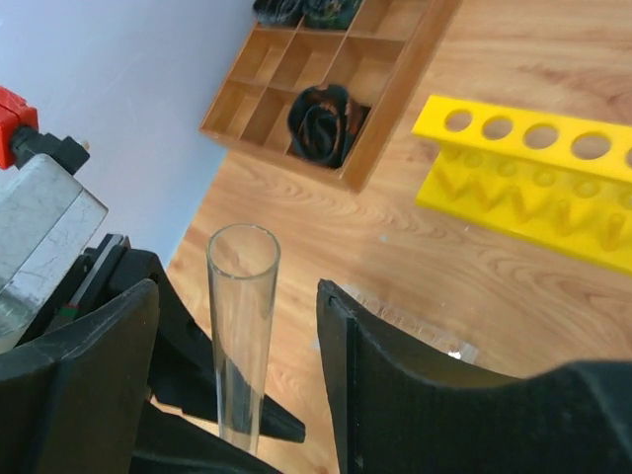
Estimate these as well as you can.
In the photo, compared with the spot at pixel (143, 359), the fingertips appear higher.
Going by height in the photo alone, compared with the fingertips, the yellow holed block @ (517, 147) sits higher.
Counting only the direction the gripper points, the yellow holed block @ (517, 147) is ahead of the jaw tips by 0.179 m.
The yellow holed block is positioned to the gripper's right.
